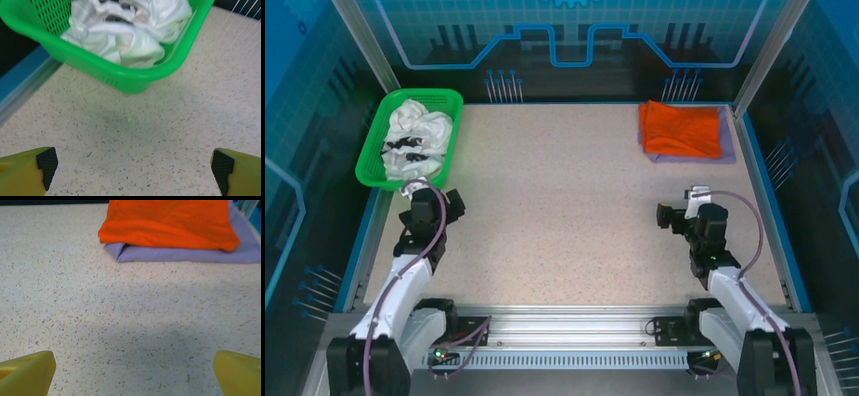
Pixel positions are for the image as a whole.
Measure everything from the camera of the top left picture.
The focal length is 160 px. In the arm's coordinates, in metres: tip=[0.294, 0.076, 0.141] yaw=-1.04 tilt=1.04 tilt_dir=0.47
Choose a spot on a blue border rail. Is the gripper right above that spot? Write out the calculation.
Blue border rail: at (24, 81)
Going straight down, the gripper lands at: (122, 178)
Error right in the image ≈ -0.172 m
Error up in the image ≈ 0.143 m
Image right, in the arm's axes = (cos(yaw), sin(yaw)) = (cos(-1.04), sin(-1.04)) = (0.506, -0.862)
Image up, in the arm's axes = (-sin(yaw), cos(yaw)) = (0.862, 0.506)
Move = error right × image right + error up × image up = -0.172 × (0.506, -0.862) + 0.143 × (0.862, 0.506) = (0.036, 0.221) m
Goal = tip + move = (0.294, 0.076) + (0.036, 0.221) = (0.330, 0.297) m
Distance to move = √(0.036² + 0.221²) = 0.224 m
Lined up (within 0.02 m)? 0.224 ≥ 0.02, so no
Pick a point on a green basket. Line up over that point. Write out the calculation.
Green basket: at (122, 78)
Going straight down, the gripper lands at: (122, 178)
Error right in the image ≈ -0.007 m
Error up in the image ≈ 0.090 m
Image right, in the arm's axes = (cos(yaw), sin(yaw)) = (cos(-1.04), sin(-1.04)) = (0.506, -0.862)
Image up, in the arm's axes = (-sin(yaw), cos(yaw)) = (0.862, 0.506)
Move = error right × image right + error up × image up = -0.007 × (0.506, -0.862) + 0.090 × (0.862, 0.506) = (0.074, 0.052) m
Goal = tip + move = (0.294, 0.076) + (0.074, 0.052) = (0.368, 0.128) m
Distance to move = √(0.074² + 0.052²) = 0.090 m
Lined up before the move (within 0.02 m)? 0.090 ≥ 0.02, so no
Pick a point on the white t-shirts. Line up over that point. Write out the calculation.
White t-shirts: at (126, 29)
Going straight down, the gripper lands at: (122, 178)
Error right in the image ≈ -0.006 m (as if seen from straight overhead; perspective puts the point's pixel right of the landing spot)
Error up in the image ≈ 0.170 m
Image right, in the arm's axes = (cos(yaw), sin(yaw)) = (cos(-1.04), sin(-1.04)) = (0.506, -0.862)
Image up, in the arm's axes = (-sin(yaw), cos(yaw)) = (0.862, 0.506)
Move = error right × image right + error up × image up = -0.006 × (0.506, -0.862) + 0.170 × (0.862, 0.506) = (0.144, 0.091) m
Goal = tip + move = (0.294, 0.076) + (0.144, 0.091) = (0.438, 0.167) m
Distance to move = √(0.144² + 0.091²) = 0.170 m
Lined up before the move (within 0.02 m)? 0.170 ≥ 0.02, so no
